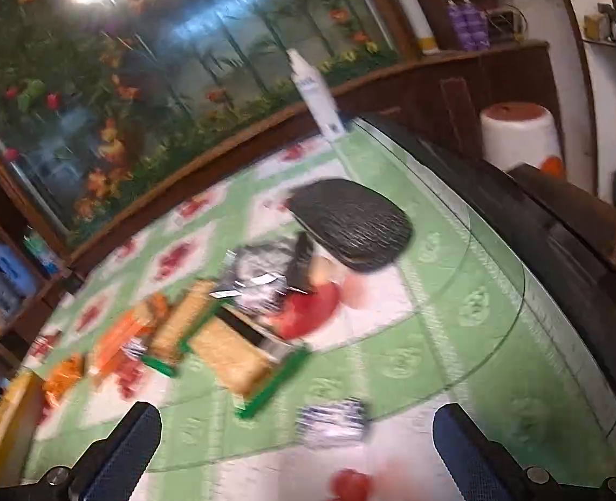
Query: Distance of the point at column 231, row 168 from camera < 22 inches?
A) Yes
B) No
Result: B
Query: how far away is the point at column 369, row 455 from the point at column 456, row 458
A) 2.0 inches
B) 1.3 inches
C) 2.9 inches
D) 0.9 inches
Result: C
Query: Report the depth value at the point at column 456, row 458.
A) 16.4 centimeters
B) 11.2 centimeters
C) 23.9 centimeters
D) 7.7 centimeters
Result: D
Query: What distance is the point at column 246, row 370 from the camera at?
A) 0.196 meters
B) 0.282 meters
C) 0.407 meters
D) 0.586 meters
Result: A
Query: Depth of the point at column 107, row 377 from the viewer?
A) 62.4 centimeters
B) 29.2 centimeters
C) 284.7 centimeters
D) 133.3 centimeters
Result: B
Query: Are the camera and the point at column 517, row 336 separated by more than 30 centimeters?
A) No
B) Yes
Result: A
